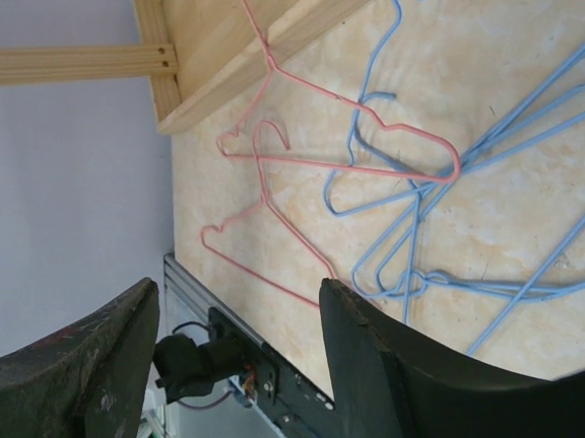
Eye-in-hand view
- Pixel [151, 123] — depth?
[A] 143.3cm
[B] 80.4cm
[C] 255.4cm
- [B] 80.4cm
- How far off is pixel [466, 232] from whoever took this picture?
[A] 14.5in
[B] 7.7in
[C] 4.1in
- [A] 14.5in
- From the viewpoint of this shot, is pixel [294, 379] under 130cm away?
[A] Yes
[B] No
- [A] Yes
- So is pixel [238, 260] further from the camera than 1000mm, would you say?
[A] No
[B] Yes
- [A] No
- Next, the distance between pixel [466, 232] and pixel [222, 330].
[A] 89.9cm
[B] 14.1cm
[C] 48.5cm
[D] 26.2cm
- [C] 48.5cm
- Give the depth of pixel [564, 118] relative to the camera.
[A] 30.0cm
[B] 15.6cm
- [A] 30.0cm
